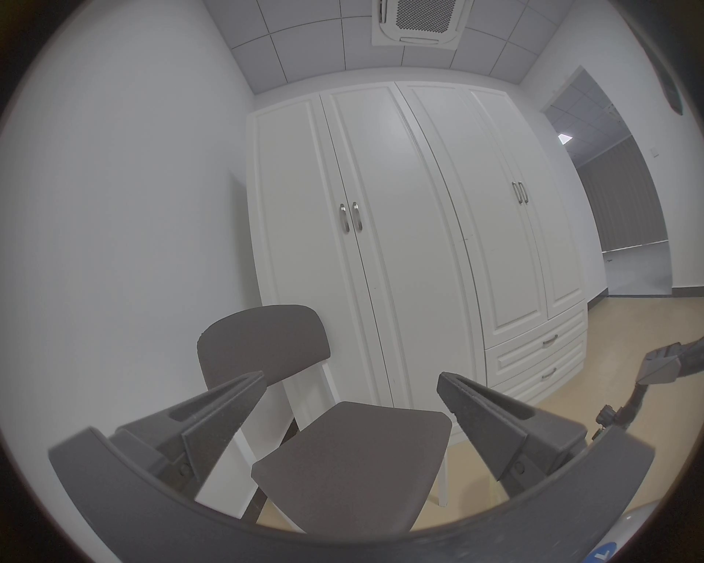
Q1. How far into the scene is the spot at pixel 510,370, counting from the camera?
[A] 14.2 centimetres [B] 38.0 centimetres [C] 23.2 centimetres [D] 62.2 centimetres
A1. D

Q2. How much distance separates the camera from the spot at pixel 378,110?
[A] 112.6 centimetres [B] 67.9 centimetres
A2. B

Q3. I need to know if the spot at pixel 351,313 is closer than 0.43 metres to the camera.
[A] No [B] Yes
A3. A

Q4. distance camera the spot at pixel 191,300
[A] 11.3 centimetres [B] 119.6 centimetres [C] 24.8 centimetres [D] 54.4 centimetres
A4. D

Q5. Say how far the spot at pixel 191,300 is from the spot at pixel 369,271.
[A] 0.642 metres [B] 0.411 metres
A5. A

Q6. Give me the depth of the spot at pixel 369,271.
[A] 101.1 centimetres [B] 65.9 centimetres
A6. B

